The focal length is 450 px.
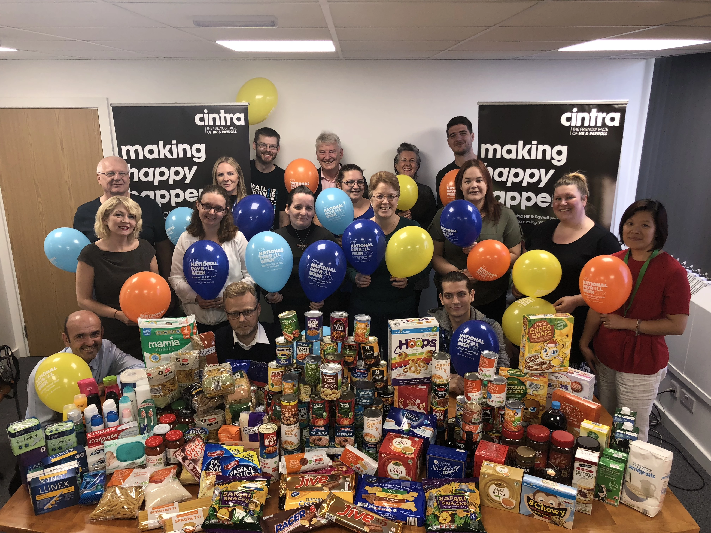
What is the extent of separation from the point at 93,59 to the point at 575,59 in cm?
473

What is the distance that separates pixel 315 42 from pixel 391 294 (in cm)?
203

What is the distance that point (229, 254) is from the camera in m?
3.17

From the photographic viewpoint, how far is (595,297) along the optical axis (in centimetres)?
251

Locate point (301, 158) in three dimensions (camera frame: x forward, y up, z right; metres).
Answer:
(4.29, 1.03, -0.51)

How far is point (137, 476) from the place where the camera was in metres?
1.74

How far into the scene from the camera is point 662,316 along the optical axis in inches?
98.9

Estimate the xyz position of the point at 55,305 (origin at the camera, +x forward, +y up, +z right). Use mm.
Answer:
(4766, -412, -3166)

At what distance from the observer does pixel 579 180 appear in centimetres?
295

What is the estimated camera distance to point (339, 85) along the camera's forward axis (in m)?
4.57

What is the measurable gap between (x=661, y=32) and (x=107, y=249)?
3.92 meters

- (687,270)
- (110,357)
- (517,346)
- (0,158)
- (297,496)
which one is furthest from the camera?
(0,158)

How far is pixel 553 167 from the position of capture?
356cm

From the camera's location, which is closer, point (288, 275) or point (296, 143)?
point (288, 275)

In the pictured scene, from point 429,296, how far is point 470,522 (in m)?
3.41

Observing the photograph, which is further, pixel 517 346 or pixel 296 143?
pixel 296 143

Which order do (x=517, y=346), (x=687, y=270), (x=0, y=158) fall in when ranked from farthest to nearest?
(x=0, y=158) → (x=687, y=270) → (x=517, y=346)

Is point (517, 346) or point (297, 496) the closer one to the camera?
point (297, 496)

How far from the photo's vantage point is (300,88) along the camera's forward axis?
4.57 metres

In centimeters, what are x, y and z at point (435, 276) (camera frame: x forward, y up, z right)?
(356, -8, 63)

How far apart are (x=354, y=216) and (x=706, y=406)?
9.32 feet

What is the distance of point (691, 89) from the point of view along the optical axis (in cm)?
385

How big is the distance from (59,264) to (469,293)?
2.94 m
